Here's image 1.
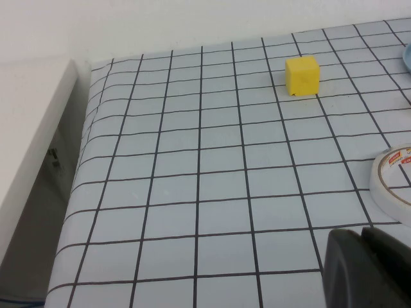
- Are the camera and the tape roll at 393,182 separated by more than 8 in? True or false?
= true
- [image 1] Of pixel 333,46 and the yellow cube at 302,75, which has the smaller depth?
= yellow cube at 302,75
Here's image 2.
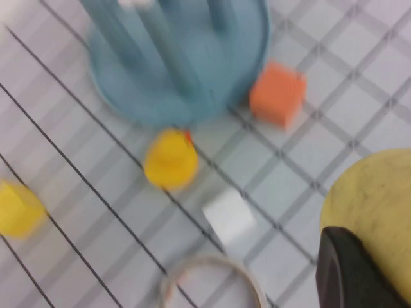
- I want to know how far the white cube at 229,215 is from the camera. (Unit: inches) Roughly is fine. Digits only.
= 13
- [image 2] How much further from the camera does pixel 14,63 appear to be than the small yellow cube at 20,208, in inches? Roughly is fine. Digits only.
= 4
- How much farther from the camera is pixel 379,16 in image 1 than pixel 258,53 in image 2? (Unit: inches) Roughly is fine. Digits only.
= 10
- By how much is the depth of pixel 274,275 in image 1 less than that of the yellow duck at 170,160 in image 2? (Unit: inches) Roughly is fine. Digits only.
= 2
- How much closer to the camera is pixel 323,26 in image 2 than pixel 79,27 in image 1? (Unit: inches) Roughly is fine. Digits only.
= 9
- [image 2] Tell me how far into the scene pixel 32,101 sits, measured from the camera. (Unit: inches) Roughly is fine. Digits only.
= 17
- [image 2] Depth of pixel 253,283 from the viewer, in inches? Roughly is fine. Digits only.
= 13
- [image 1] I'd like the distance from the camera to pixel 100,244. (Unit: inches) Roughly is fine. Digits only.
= 13
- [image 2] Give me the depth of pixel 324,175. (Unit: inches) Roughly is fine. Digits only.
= 14
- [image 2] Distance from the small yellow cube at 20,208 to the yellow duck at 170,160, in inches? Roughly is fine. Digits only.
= 6
